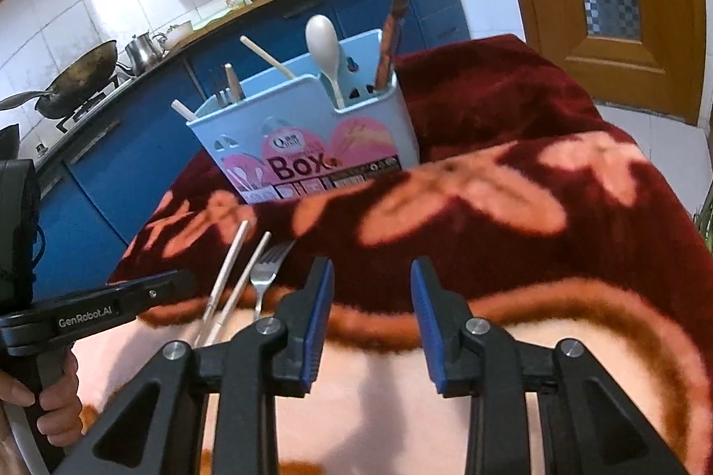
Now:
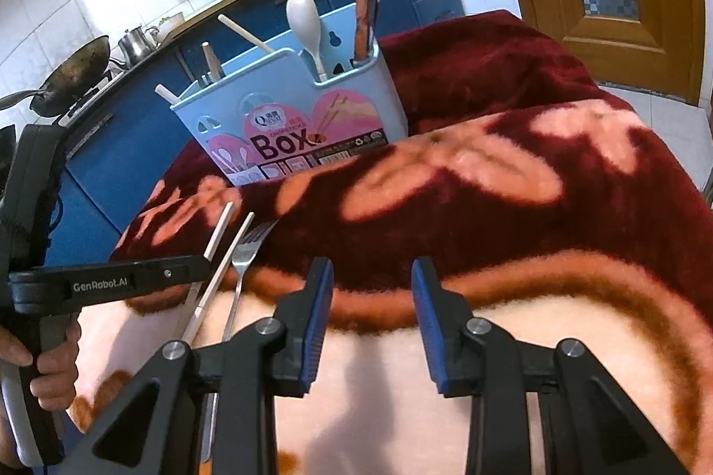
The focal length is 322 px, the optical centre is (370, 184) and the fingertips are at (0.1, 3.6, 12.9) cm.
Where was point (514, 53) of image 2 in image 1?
[522, 82]
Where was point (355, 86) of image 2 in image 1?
[373, 113]
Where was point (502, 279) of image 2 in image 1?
[512, 303]
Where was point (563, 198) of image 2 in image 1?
[567, 229]
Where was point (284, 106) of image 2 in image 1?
[303, 130]
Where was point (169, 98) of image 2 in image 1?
[185, 114]
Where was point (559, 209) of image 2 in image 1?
[564, 239]
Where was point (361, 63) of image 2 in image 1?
[380, 92]
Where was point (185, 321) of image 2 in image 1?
[202, 336]
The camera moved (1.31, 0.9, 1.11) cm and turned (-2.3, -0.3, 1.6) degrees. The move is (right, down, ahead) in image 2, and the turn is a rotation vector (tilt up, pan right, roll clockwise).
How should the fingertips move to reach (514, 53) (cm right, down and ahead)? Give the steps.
Match in image 1: (522, 82)
Lens distortion: too large to triangulate
Estimated depth: about 27.6 cm
Right of the camera: about 14.3 cm
Down from the camera: about -13.0 cm
From the fingertips = (right, down, depth) - fingertips = (14.3, -13.0, 27.6) - (0.1, 3.6, 12.9) = (14.2, -16.6, 14.7) cm
Is that point where the fingertips would close? no
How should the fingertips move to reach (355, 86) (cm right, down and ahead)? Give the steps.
Match in image 1: (373, 113)
Lens distortion: small
Without the rotation = (373, 113) rotated by (2.3, 0.3, -1.6) degrees = (373, 99)
Parallax in x = 373 - 355 = 18 px
Pixels from centre = 373 - 370 = 3 px
Depth = (focal length * move right - pixels from centre * move ahead) / parallax = (322 * 1.31 - 3 * 1.11) / 18 = (421.82 - 3.33) / 18 = 418.49 / 18 = 23.2 cm
Right of the camera: about -1.1 cm
Down from the camera: about -7.4 cm
From the fingertips = (right, down, depth) - fingertips = (-1.1, -7.4, 23.2) - (0.1, 3.6, 12.9) = (-1.2, -11.0, 10.3) cm
Is that point where the fingertips would close? no
